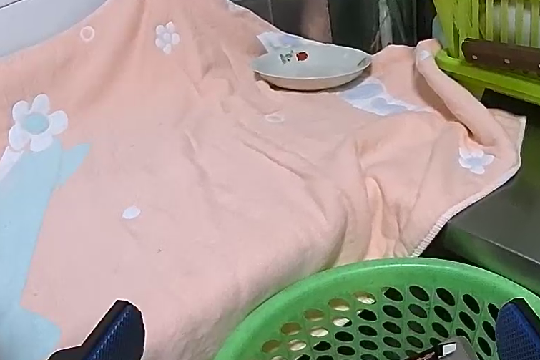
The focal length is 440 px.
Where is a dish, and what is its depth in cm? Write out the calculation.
Location: (323, 60)
Opposite edges: (254, 71), (370, 62)
Size in the image = √((370 − 254)² + (71 − 62)²) = 116 px
Actual size ≈ 18.0 cm
Distance = focal length × actual size ÷ size in the image = 440 × 18.0 ÷ 116 = 68.3 cm
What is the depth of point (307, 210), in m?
0.374
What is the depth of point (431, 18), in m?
0.687
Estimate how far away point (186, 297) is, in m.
0.299
